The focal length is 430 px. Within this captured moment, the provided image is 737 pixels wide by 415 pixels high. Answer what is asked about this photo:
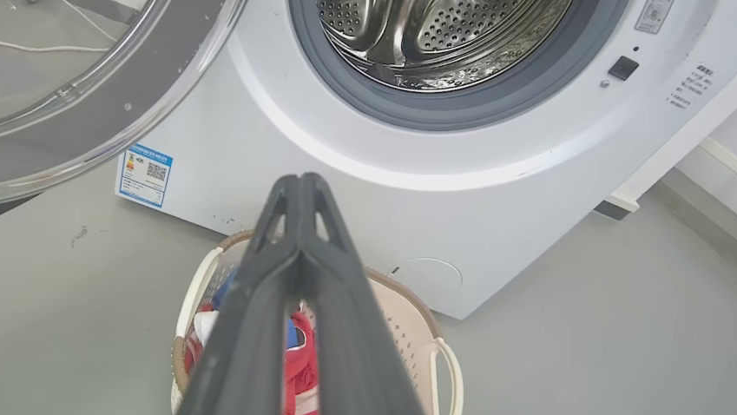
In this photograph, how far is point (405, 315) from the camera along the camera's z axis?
593mm

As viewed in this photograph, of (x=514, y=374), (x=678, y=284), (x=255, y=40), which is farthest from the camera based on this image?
(x=678, y=284)

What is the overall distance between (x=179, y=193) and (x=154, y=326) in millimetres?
187

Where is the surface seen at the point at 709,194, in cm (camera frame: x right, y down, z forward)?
(127.2, -5.5, 173.5)

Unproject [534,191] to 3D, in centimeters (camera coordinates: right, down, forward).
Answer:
(21.0, -2.2, 57.8)

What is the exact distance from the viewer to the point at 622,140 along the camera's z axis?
52.2 cm

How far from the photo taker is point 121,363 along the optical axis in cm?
49.6

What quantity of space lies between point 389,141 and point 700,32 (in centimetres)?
33.6

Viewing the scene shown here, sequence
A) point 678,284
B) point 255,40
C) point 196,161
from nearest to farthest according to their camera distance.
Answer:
point 255,40, point 196,161, point 678,284

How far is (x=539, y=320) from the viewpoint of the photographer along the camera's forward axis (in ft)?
3.031

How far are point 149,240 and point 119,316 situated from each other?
0.131 meters

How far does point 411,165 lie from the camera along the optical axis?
574 millimetres

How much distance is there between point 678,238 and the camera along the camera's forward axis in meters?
1.524

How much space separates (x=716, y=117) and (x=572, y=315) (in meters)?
0.737

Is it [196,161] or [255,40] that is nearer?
[255,40]

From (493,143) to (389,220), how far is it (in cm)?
17.5

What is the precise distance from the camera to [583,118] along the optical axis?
0.525 m

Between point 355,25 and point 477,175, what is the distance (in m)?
0.429

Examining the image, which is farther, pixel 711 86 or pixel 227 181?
pixel 227 181

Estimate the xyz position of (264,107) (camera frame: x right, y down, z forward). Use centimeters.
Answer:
(-12.9, -12.3, 50.4)

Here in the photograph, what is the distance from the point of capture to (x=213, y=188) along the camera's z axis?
59.2 cm

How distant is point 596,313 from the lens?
3.361 feet

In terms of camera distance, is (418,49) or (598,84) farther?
(418,49)
